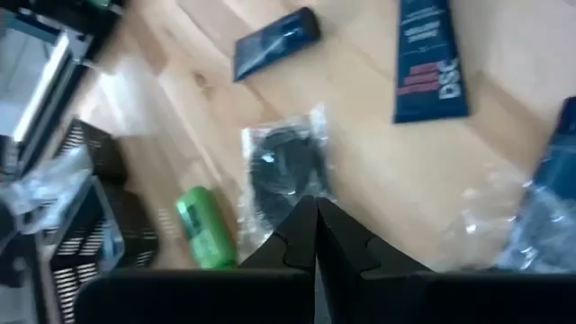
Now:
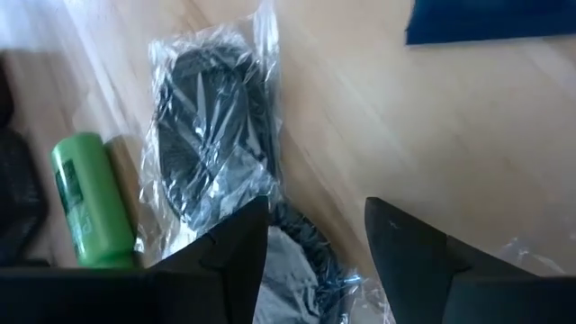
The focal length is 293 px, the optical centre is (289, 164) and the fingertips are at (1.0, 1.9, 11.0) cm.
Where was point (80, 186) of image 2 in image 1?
[200, 221]
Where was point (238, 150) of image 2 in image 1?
[307, 189]
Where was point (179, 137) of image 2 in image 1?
[268, 184]
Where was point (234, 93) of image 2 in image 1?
[302, 155]
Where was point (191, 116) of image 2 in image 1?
[274, 171]
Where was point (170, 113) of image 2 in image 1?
[260, 170]
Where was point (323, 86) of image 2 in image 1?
[353, 147]
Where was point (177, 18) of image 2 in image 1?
[259, 113]
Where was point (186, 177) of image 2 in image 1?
[276, 208]
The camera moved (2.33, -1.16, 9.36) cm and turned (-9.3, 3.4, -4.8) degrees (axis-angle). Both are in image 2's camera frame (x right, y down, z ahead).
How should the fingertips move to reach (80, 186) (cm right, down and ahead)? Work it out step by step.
In image 1: (200, 221)
Lens distortion: small
Corrected for the turn = (200, 221) rotated by (9.3, -3.4, 4.8) degrees = (180, 165)
Shift in x = 180 - 80 = 100 px
Pixels from centre = 180 - 289 = -109 px
Depth = (focal length · move right - pixels from centre · move ahead) / shift = (293 · 2.33 - (-109) · 9.36) / 100 = (682.69 - (-1020.24)) / 100 = 1702.93 / 100 = 17.0 cm
Right of the camera ≈ -12.3 cm
Down from the camera ≈ 1.3 cm
From the fingertips = (right, down, depth) - fingertips = (-12.3, 1.3, 17.0) - (1.0, 1.9, 11.0) = (-13.3, -0.6, 6.0) cm
Is that point where the fingertips would close? no
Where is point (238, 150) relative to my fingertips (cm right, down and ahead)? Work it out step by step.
In image 1: (307, 189)
Lens distortion: small
Corrected for the turn = (307, 189) rotated by (9.3, -3.4, 4.8) degrees = (289, 142)
Shift in x = 289 - 238 = 51 px
Pixels from centre = 289 - 289 = 0 px
Depth = (focal length · move right - pixels from centre · move ahead) / shift = (293 · 2.33 - 0 · 9.36) / 51 = (682.69 - 0) / 51 = 682.69 / 51 = 13.4 cm
Right of the camera = (x - centre x) · depth / focal length = (238 - 289) · 13.4 / 293 = -2.3 cm
Down from the camera = (y - centre y) · depth / focal length = (150 - 164) · 13.4 / 293 = -0.6 cm
From the fingertips = (right, down, depth) - fingertips = (-2.3, -0.6, 13.4) - (1.0, 1.9, 11.0) = (-3.3, -2.5, 2.4) cm
Is that point where the fingertips would close? no
